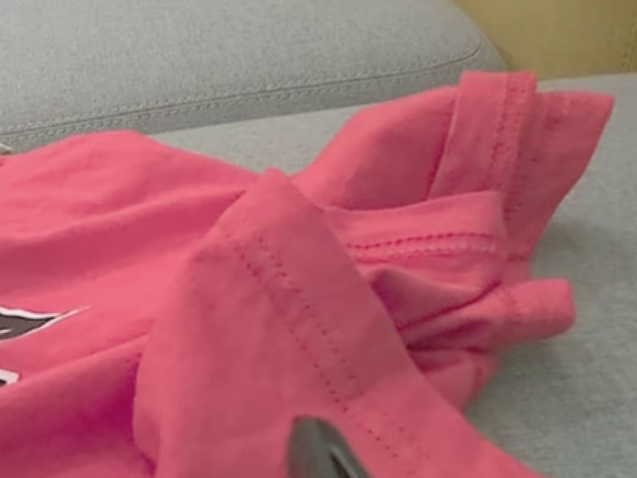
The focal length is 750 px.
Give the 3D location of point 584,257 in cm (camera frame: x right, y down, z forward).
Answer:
(7.6, 0.7, 24.8)

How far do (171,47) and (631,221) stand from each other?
0.374 meters

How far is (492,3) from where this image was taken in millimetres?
662

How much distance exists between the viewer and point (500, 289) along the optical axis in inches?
7.55

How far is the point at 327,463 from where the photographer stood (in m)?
0.099

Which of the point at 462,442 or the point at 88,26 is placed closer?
the point at 462,442

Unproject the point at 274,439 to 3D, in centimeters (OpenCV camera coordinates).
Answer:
(-0.8, 3.9, 14.6)

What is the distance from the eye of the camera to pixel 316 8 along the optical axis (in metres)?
0.609

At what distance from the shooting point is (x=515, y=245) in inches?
9.39

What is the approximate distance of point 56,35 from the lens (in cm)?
57.6

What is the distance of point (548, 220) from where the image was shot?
24.3 cm

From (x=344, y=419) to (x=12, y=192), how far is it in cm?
16.0

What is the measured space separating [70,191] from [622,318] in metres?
0.172

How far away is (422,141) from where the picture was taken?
0.738 ft

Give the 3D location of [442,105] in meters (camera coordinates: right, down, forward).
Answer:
(0.032, -0.035, 0.229)

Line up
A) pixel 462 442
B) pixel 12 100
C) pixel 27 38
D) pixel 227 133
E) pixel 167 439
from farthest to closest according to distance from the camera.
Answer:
1. pixel 27 38
2. pixel 12 100
3. pixel 227 133
4. pixel 462 442
5. pixel 167 439

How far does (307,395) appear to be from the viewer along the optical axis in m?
0.157

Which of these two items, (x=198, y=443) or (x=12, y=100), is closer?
(x=198, y=443)

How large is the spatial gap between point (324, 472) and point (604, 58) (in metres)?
0.517

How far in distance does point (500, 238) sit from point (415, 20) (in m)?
0.436

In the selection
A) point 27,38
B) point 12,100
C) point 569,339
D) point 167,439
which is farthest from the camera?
point 27,38

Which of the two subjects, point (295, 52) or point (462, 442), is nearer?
point (462, 442)

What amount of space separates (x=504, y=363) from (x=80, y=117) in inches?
15.23
